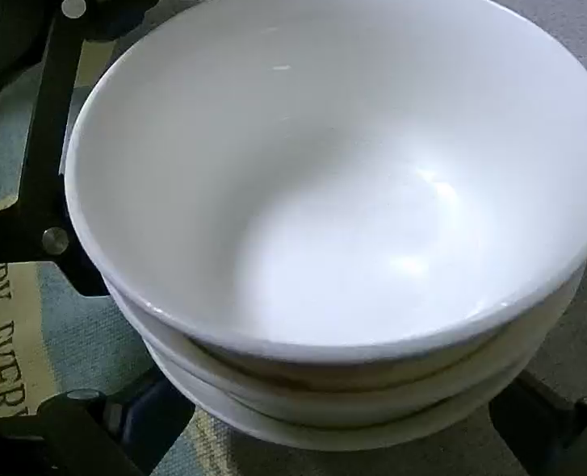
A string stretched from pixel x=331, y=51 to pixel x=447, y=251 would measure 5.6 centimetres.
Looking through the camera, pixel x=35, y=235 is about 14.0 centimetres away.
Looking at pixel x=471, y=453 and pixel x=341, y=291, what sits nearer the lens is pixel x=341, y=291.
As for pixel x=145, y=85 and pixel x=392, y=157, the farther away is pixel x=392, y=157.
